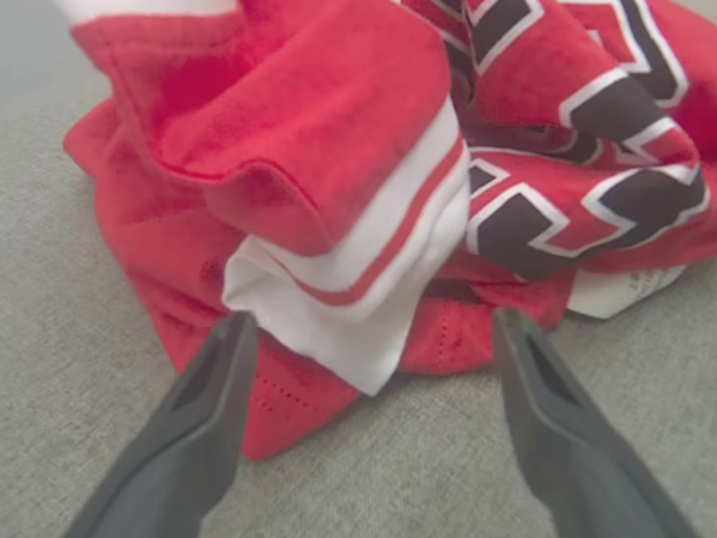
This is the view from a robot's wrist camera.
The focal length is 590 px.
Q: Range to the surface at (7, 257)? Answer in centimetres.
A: 20.4 centimetres
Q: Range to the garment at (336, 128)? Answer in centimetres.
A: 10.1 centimetres
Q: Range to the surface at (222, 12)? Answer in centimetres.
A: 10.7 centimetres
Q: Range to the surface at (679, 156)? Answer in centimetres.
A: 12.4 centimetres
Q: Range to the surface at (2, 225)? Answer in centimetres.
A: 21.8 centimetres
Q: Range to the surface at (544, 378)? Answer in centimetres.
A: 8.7 centimetres
